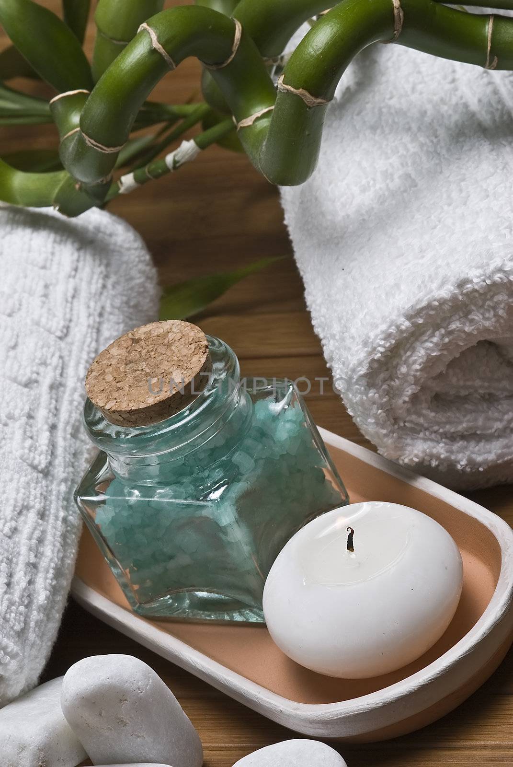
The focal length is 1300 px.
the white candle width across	5.2cm
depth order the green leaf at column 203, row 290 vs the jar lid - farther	the green leaf
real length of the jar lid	3.5cm
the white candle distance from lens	32.9cm
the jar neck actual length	4.2cm
